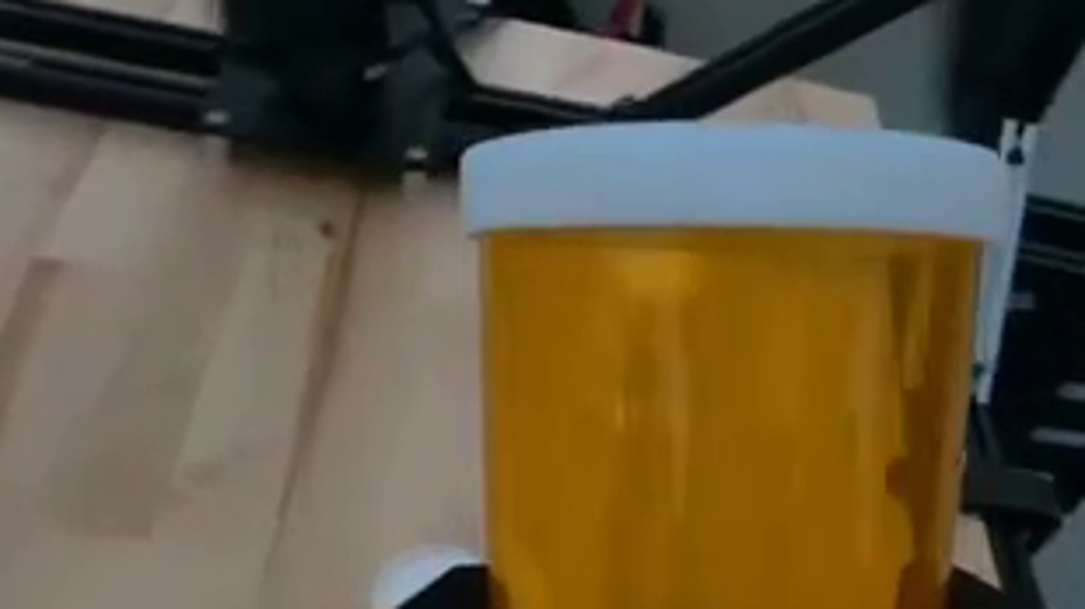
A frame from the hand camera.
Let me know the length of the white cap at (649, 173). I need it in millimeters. 44 mm.
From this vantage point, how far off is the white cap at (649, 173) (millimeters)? 81 mm.
